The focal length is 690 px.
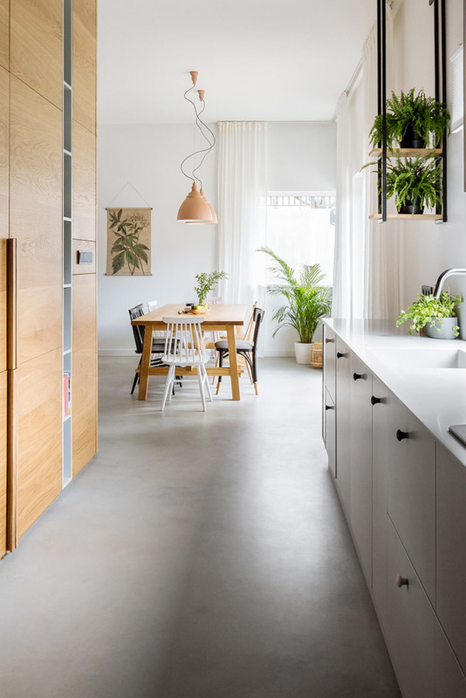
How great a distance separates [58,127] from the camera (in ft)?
11.0

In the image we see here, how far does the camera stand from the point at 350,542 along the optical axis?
2893 mm

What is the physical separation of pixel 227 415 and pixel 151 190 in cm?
442

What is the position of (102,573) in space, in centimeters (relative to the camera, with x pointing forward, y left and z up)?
(262, 49, -85)

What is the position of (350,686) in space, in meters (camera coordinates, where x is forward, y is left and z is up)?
(1.89, -0.32, -0.92)

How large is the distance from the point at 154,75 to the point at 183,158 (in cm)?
227

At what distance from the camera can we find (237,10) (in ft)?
15.9

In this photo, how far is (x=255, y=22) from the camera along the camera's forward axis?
16.7ft

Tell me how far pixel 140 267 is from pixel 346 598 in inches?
276

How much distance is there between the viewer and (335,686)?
1.89m

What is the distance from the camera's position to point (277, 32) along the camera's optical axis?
5295 millimetres

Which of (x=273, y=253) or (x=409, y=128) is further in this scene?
(x=273, y=253)

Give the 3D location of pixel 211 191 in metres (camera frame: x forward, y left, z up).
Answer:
(8.75, 0.27, 2.02)

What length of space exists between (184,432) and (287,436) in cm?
74

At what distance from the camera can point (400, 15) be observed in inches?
178

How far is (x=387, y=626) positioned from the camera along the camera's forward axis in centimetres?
192

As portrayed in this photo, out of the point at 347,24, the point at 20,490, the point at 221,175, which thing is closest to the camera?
the point at 20,490

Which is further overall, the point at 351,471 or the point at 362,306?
the point at 362,306

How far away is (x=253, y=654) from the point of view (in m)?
2.06

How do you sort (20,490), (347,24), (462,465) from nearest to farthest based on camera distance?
(462,465) < (20,490) < (347,24)

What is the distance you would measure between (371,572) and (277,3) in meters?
3.99

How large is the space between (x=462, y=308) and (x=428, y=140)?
2.92 feet

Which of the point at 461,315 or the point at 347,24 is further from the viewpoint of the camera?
the point at 347,24
